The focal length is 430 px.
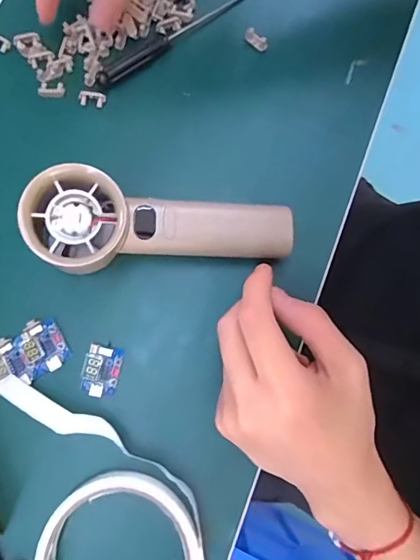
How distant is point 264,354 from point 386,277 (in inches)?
9.27

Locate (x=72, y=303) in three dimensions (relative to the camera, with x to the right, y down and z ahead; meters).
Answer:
(-0.091, 0.015, 0.283)

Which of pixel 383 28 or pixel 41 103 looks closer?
pixel 41 103

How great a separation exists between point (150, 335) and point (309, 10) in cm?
29.5

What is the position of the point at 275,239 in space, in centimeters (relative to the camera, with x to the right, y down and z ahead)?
(4.0, -2.6, 27.3)

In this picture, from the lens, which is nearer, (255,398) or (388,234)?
(255,398)

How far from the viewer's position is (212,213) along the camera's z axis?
0.872 feet

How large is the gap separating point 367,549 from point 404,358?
0.546 feet

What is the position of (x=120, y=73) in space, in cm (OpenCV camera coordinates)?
(-6.5, -14.8, 29.7)

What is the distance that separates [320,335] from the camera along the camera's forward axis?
241mm

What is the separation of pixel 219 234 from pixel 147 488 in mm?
153

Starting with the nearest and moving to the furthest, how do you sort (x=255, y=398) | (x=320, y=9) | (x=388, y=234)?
1. (x=255, y=398)
2. (x=320, y=9)
3. (x=388, y=234)

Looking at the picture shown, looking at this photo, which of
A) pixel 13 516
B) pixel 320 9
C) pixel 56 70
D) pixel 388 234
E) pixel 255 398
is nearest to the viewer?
pixel 255 398

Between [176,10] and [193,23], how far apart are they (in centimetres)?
1.6

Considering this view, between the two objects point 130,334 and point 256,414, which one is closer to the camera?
point 256,414

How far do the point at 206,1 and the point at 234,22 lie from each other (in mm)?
27

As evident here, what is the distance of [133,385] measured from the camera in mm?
280

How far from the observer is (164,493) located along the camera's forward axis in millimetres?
261

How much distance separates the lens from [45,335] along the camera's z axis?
0.907 ft

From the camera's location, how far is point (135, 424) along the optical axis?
27.7 centimetres

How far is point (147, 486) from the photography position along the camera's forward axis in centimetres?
26.0

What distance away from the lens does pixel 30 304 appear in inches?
11.14

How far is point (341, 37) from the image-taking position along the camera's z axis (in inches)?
14.32
